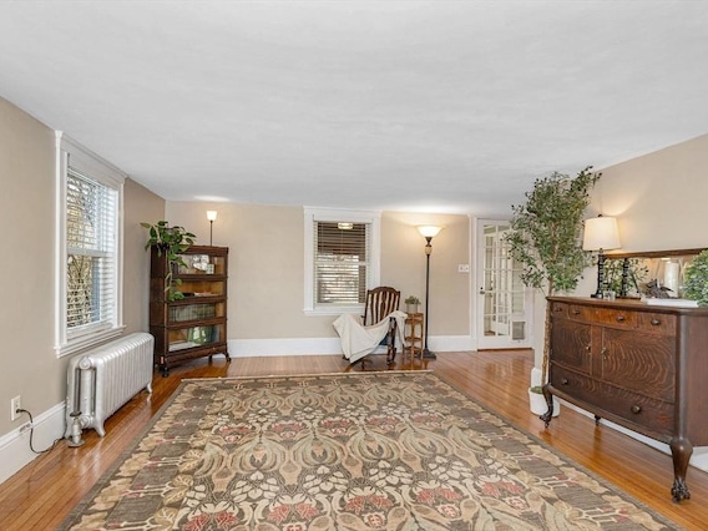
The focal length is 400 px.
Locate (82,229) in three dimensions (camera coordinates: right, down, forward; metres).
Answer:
(-2.25, -0.30, 3.42)

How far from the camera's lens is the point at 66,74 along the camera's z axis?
2.03 m

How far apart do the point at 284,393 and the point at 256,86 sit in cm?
287

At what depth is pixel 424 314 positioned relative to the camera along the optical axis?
6119 millimetres

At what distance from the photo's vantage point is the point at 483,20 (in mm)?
1497

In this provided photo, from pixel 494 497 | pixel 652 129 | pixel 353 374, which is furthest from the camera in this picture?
pixel 353 374

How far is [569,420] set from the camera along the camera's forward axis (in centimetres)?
339

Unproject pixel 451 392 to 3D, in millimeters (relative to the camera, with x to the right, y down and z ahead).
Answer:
(989, 1273, 4042)

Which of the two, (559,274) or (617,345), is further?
(559,274)

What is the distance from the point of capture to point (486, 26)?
1.54m

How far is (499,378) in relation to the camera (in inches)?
184

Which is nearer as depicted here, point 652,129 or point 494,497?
point 494,497

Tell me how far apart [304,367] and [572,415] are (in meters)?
2.99

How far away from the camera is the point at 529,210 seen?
138 inches

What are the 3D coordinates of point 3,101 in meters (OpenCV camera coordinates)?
(-1.99, -0.93, 2.35)

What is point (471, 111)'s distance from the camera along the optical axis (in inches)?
93.1

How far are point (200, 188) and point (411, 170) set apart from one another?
2.51 meters

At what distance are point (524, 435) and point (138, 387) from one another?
3291 mm

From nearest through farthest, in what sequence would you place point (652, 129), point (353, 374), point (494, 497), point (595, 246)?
point (494, 497)
point (652, 129)
point (595, 246)
point (353, 374)

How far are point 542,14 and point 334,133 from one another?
1560 millimetres

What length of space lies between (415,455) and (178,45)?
8.56ft

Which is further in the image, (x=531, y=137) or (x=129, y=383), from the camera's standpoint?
(x=129, y=383)

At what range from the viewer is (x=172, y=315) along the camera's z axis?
476cm
